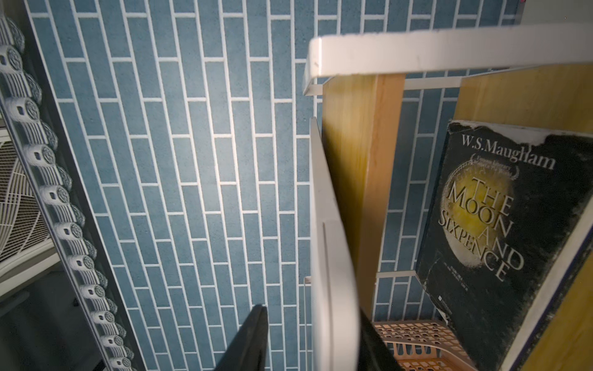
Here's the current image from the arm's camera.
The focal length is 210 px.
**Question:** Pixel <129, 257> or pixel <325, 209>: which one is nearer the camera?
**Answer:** Pixel <325, 209>, it seems.

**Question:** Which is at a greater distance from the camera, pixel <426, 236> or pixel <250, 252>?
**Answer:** It would be pixel <250, 252>.

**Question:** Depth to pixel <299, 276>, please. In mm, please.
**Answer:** Roughly 522 millimetres.

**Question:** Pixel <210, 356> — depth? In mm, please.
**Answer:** Roughly 589 millimetres from the viewpoint.

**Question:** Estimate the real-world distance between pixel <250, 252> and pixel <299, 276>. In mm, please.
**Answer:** approx 134 millimetres

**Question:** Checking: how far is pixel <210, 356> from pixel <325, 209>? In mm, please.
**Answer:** ~712 millimetres

